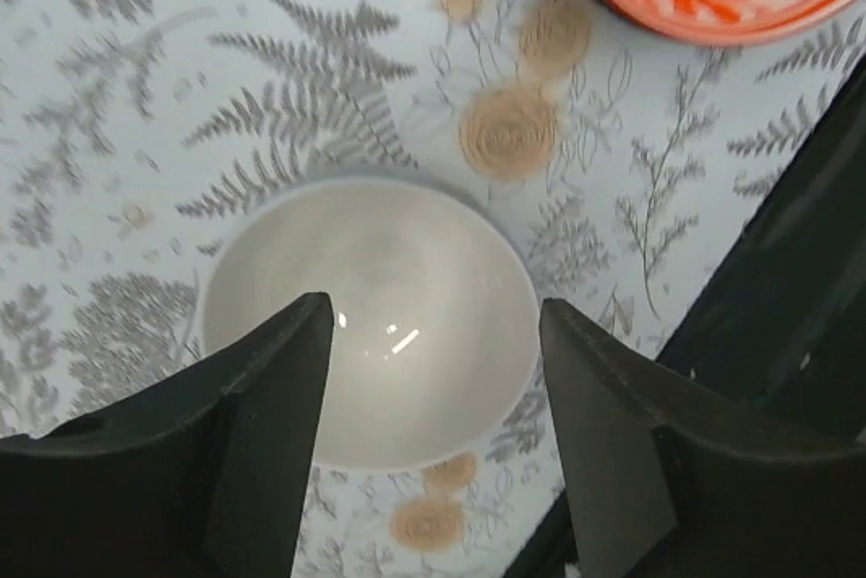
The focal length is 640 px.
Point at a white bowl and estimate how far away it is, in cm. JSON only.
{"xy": [432, 294], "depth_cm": 28.4}
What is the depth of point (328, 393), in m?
0.271
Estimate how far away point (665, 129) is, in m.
0.258
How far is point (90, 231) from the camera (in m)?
0.267
